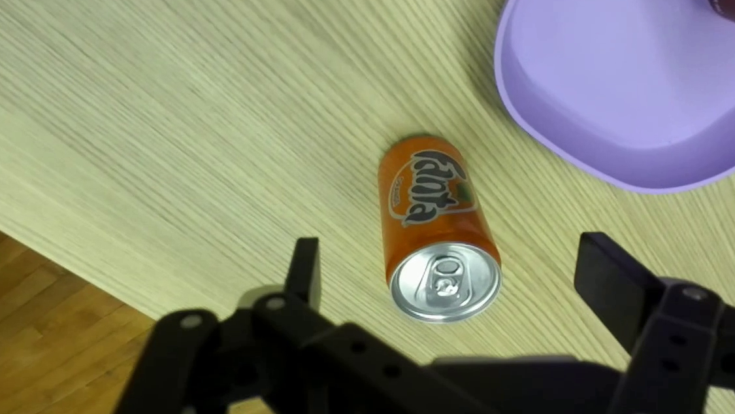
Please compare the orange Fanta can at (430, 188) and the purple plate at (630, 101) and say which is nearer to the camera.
the orange Fanta can
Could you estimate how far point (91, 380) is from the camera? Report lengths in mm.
about 1619 mm
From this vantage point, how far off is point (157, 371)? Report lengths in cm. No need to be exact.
about 9 cm
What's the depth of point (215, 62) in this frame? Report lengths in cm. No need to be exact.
about 27 cm
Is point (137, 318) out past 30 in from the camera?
yes
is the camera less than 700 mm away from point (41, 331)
no
